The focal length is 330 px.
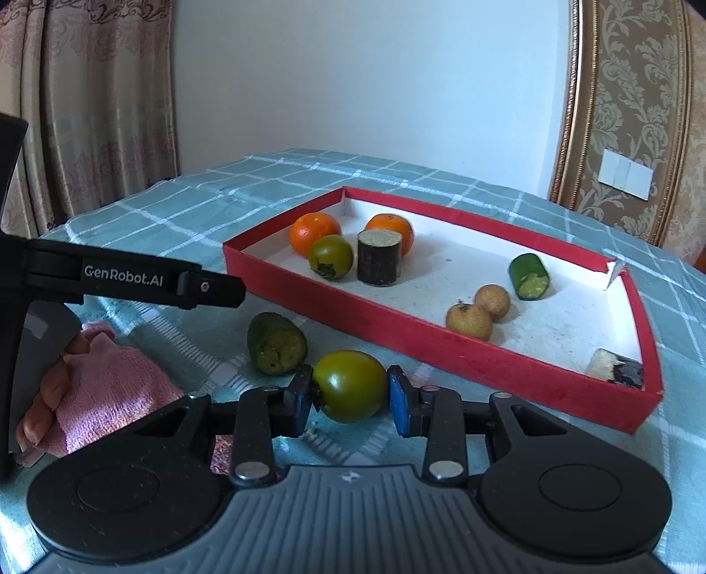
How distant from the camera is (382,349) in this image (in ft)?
0.652

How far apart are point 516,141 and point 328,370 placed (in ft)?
2.841

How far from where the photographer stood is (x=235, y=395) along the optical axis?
0.161m

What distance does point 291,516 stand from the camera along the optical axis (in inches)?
1.75

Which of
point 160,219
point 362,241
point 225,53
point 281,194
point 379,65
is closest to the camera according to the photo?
point 362,241

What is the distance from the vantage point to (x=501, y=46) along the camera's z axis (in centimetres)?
60.1

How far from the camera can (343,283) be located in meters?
0.257

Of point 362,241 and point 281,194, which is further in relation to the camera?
point 281,194

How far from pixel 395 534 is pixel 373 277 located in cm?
21.2

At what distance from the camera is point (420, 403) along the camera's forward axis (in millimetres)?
96

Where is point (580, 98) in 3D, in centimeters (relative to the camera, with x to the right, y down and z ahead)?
(54.6, -46.6, 53.4)

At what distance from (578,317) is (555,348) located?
0.057 metres

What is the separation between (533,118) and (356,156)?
49.1cm

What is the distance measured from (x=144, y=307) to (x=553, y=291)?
34.5cm

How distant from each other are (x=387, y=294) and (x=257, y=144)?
920mm

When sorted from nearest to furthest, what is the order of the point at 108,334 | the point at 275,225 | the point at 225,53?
the point at 108,334 → the point at 275,225 → the point at 225,53

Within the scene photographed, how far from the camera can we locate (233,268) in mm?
238

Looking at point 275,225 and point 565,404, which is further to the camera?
point 275,225

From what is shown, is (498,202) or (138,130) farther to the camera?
(138,130)

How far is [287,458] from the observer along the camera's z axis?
5.30 inches

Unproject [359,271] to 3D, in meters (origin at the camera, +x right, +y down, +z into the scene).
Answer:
(0.008, -0.018, 0.251)

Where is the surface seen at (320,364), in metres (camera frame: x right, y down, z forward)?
(-0.012, 0.028, 0.131)

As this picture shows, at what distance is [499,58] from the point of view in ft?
2.044
